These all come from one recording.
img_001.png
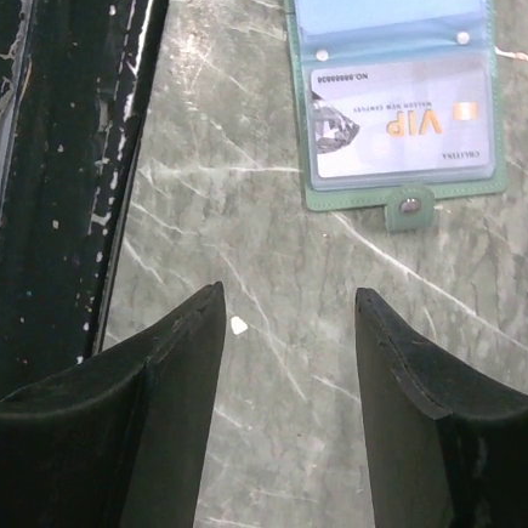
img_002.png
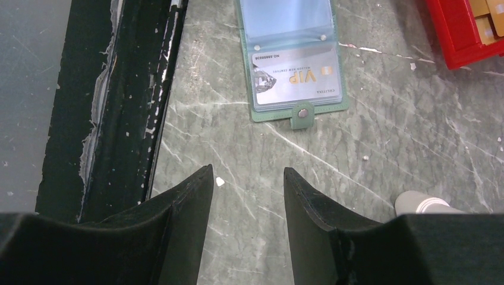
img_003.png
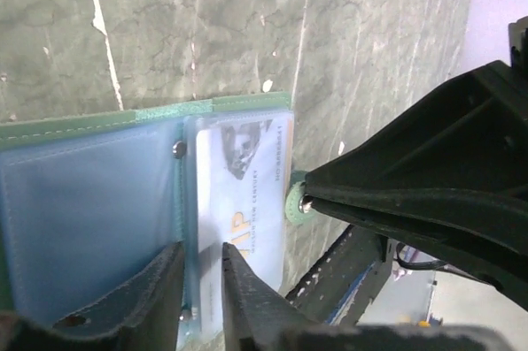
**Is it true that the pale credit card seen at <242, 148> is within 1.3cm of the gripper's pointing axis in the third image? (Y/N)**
N

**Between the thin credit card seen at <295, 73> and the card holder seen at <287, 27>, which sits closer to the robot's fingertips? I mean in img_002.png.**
thin credit card

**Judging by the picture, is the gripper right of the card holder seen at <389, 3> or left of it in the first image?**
left

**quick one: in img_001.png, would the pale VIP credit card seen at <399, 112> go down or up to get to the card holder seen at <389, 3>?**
up

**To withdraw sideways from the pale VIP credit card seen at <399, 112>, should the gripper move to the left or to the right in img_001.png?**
left

